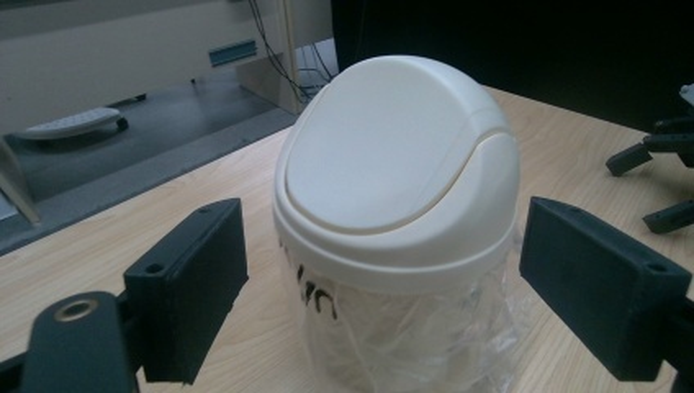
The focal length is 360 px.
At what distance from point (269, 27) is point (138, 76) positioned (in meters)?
0.578

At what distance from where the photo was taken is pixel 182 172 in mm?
1471

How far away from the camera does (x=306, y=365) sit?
258mm

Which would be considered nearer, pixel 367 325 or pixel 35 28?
pixel 367 325

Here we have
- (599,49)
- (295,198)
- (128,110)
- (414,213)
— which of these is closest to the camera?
(414,213)

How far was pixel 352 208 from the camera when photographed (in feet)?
0.515

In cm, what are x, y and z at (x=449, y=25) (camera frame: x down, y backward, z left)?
(-56.8, -117.1, -33.7)

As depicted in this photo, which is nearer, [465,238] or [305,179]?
[465,238]

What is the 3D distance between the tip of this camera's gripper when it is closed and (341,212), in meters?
0.046

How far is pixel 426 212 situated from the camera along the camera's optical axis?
0.479 ft

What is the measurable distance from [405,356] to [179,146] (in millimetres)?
1681

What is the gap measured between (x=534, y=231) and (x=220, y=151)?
1631mm

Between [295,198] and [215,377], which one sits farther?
[215,377]

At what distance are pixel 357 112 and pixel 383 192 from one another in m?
0.046

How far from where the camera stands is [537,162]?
0.441 meters

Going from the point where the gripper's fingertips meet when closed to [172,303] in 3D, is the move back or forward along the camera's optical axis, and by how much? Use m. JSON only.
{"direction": "back", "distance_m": 0.050}

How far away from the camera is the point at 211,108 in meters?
1.913

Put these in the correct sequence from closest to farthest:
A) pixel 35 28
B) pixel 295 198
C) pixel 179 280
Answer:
pixel 179 280, pixel 295 198, pixel 35 28

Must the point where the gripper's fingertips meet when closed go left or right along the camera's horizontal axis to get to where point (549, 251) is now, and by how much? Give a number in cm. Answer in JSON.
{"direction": "right", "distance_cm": 4.0}

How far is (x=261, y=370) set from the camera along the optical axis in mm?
256

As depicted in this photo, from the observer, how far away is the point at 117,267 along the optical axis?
33.2 cm

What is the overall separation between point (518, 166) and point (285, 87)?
173.8 cm

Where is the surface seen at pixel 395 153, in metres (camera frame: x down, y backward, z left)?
(-0.020, -0.159, -0.021)

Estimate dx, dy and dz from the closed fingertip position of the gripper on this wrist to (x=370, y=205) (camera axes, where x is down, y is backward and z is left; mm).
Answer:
(-4, -41, -1)

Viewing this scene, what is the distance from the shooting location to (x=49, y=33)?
1.102 meters

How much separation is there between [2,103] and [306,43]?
1160 millimetres

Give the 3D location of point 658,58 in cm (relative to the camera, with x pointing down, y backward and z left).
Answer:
(-30.7, -78.0, -68.8)
